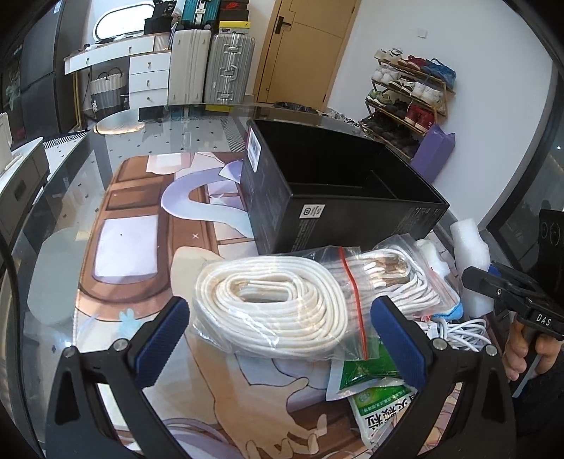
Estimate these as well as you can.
what is distance between the surface at (396, 240) and the surface at (396, 248)
Answer in a sentence.
As the crow flies, the surface at (396, 240) to the surface at (396, 248) is 0.8 in.
Work out how far the surface at (396, 240) is from the camera's viewpoint. Answer in a sentence.
The distance from the camera to the surface at (396, 240) is 6.5 in.
depth from camera for the surface at (337, 312)
Answer in a sentence.
The camera is separated from the surface at (337, 312) by 3.9 in.
